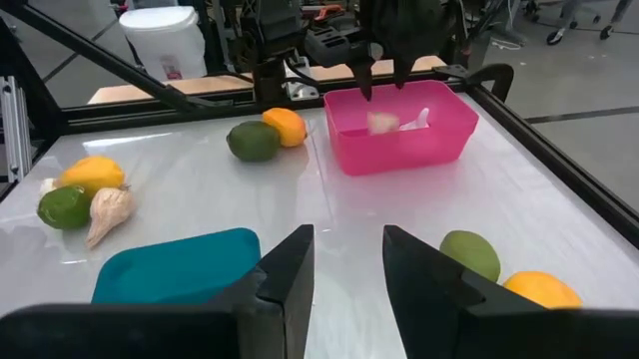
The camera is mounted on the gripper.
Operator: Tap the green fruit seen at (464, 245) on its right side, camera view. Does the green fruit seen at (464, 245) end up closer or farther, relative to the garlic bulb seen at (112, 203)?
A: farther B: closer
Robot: B
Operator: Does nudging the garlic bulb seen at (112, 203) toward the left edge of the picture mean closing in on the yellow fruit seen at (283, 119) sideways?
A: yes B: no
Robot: B
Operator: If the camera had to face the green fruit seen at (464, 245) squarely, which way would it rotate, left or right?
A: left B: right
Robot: B
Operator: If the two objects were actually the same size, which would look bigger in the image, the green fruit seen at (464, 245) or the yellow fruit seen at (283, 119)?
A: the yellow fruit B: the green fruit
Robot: B
